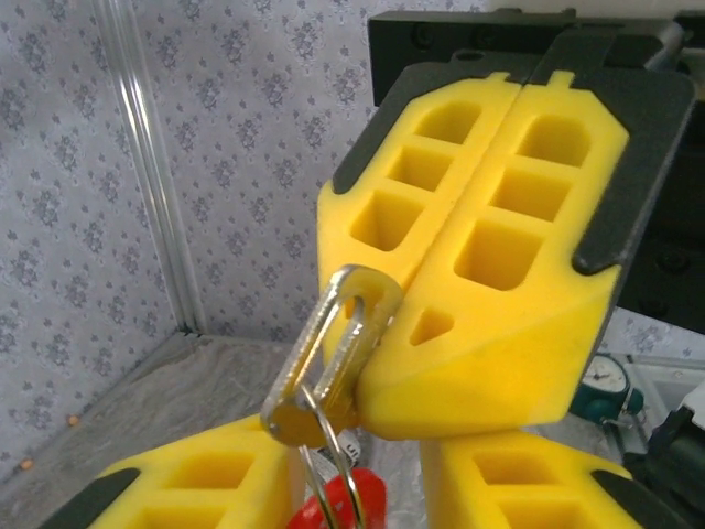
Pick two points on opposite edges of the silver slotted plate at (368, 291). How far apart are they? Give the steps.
Real size ≈ 2.6 cm
Edge pixels: (291, 446), (383, 272)
Size in pixels = √((383 - 291)² + (446 - 272)²) = 197 px
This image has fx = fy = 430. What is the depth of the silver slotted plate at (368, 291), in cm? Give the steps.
Distance from the camera = focal length × real size / size in pixels = 430 × 2.6 / 197 = 5.7 cm
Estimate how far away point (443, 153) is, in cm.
7.5
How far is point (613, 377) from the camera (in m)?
0.569
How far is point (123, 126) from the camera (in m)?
0.712
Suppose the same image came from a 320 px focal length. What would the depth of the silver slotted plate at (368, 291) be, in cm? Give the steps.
Distance from the camera = focal length × real size / size in pixels = 320 × 2.6 / 197 = 4.2 cm
